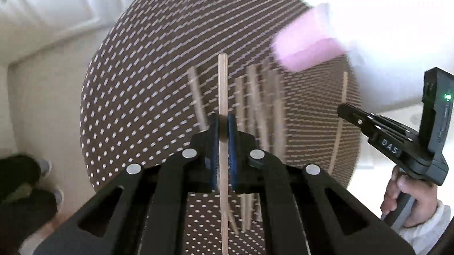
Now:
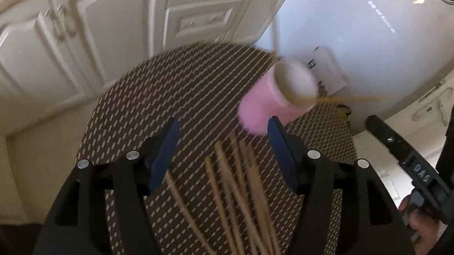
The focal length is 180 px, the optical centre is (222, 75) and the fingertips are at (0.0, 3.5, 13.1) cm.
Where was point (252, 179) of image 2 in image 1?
[277, 115]
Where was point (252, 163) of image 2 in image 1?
[278, 96]
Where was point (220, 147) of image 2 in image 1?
[253, 71]
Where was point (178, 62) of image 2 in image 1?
out of view
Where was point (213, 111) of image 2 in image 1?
[249, 35]
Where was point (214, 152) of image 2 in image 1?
[246, 75]
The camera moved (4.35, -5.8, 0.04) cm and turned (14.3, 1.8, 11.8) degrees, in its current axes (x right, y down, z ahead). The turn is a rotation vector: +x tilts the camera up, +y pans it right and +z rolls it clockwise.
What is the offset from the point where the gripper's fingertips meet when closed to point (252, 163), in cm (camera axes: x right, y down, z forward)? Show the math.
Same point in image 1: (278, 96)
Lens distortion: too large to triangulate
Depth ~ 25.5 cm
Right of the camera ~ 4.6 cm
Down from the camera ~ 13.8 cm
From the fingertips = (right, down, depth) - fingertips = (4.6, 13.8, 25.5) - (0.0, 3.5, 13.1) = (4.6, 10.3, 12.4) cm
Between the fingers? no
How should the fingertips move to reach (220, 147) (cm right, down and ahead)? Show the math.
Same point in image 1: (253, 71)
Lens distortion: too large to triangulate
Depth ~ 25.5 cm
Right of the camera ~ -0.3 cm
Down from the camera ~ 10.8 cm
From the fingertips = (right, down, depth) - fingertips = (-0.3, 10.8, 25.5) - (0.0, 3.5, 13.1) = (-0.3, 7.3, 12.4) cm
Between the fingers? no
